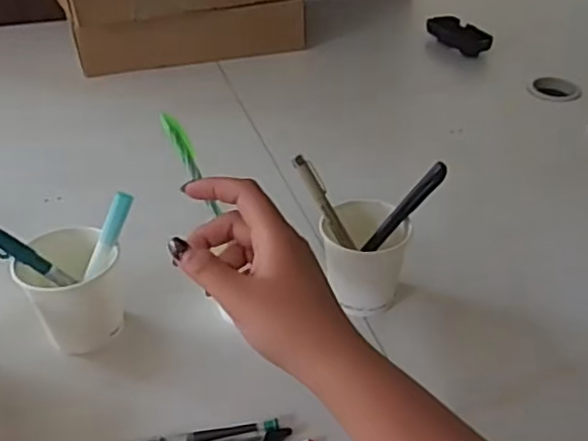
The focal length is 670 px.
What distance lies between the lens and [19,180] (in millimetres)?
692

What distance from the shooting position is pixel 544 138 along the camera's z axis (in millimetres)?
854

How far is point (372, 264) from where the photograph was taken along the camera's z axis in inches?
20.36

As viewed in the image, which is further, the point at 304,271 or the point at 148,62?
the point at 148,62

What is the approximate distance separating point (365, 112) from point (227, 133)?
0.284 metres

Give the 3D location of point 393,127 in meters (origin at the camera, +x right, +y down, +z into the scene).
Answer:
(0.151, -0.135, 0.981)

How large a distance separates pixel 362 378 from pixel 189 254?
119 mm

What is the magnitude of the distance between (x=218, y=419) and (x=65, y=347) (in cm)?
13.1

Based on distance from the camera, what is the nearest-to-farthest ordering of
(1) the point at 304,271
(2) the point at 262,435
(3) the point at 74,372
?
(1) the point at 304,271
(2) the point at 262,435
(3) the point at 74,372

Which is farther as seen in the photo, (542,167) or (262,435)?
(542,167)

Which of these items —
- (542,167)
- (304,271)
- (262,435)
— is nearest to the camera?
(304,271)

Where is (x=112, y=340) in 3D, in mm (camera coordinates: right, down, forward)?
(-132, 91, 514)

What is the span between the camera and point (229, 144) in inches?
30.27

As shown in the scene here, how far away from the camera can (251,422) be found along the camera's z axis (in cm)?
44.4

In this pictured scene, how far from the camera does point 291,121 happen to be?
959 millimetres

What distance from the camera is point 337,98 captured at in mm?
969

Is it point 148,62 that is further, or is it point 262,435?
point 148,62

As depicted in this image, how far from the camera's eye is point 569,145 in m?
0.845

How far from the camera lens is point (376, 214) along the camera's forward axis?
0.536 m

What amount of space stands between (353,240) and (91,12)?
49.2 cm

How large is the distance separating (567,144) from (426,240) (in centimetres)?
26.5

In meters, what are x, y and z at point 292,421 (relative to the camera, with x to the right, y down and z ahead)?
(0.001, 0.135, 0.447)

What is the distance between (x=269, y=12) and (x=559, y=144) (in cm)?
42.2
